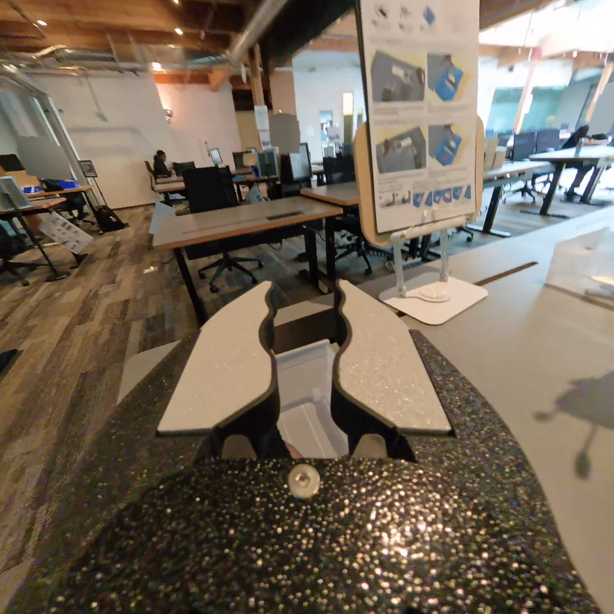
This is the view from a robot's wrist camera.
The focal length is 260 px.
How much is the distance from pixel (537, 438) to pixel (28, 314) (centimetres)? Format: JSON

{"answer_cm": 350.3}

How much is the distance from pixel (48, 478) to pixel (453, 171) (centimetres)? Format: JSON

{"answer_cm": 184.8}

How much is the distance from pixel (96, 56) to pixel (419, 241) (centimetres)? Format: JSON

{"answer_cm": 648.7}

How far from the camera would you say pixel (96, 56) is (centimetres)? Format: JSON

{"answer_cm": 460.0}

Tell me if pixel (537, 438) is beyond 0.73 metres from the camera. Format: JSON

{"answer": false}

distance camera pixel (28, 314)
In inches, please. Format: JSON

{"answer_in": 93.2}

